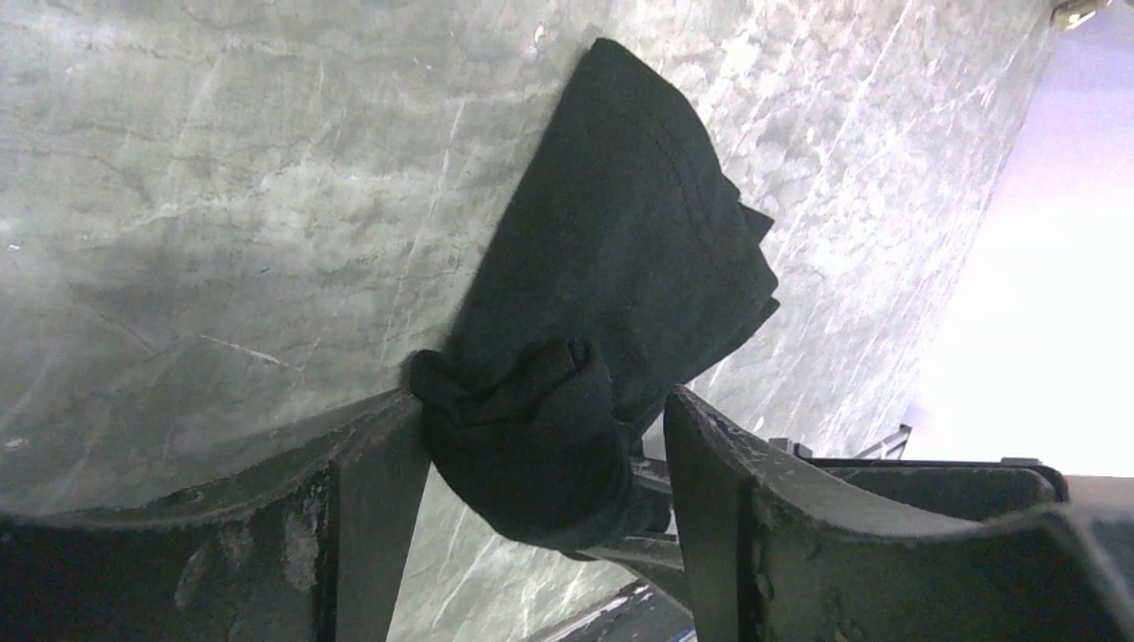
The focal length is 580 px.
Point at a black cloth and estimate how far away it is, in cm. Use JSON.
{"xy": [619, 294], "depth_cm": 17.3}
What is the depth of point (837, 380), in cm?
41.7
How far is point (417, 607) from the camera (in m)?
0.178
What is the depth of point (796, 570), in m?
0.061
